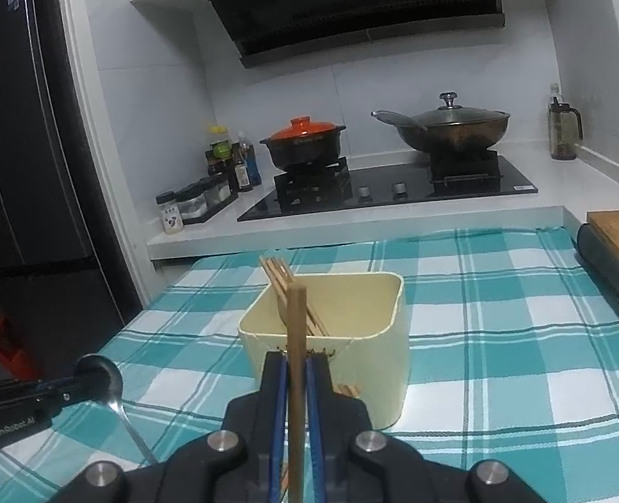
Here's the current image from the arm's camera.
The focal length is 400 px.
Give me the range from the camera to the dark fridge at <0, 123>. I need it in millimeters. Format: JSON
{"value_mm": 936}
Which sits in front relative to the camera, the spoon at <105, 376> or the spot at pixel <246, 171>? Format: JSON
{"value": "spoon at <105, 376>"}
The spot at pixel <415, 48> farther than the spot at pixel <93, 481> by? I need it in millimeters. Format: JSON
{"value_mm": 1082}
